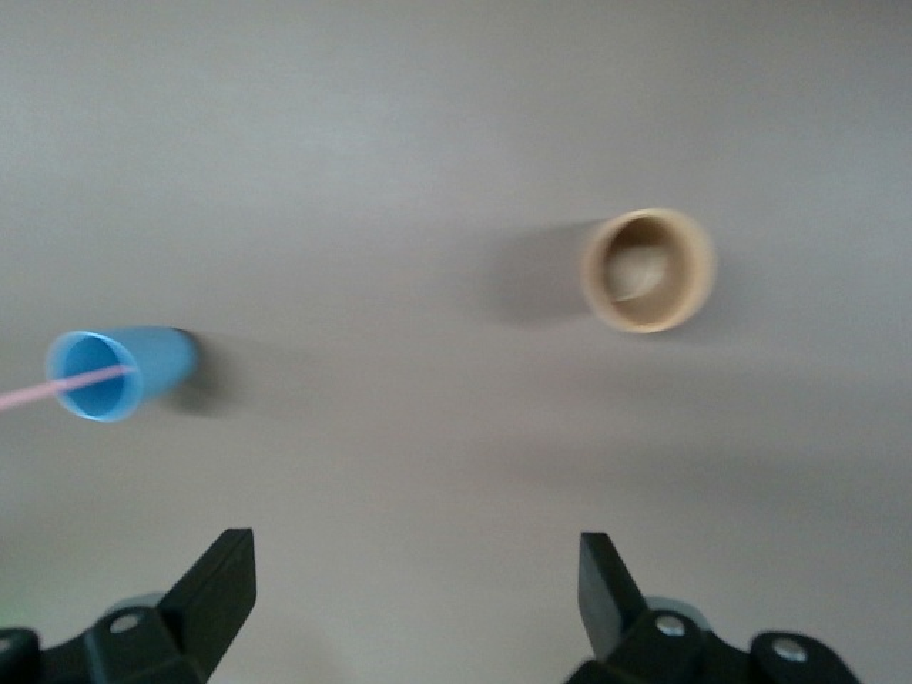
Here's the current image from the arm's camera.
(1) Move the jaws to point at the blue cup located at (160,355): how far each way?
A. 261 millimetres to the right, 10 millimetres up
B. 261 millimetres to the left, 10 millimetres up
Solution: B
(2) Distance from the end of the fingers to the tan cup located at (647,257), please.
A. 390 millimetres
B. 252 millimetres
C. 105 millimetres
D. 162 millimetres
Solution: A
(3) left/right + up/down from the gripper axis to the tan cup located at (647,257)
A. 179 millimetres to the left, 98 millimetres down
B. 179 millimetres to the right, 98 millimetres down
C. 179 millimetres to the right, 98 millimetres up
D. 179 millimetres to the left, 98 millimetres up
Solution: C
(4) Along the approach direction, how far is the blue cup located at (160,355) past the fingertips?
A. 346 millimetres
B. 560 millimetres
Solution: A
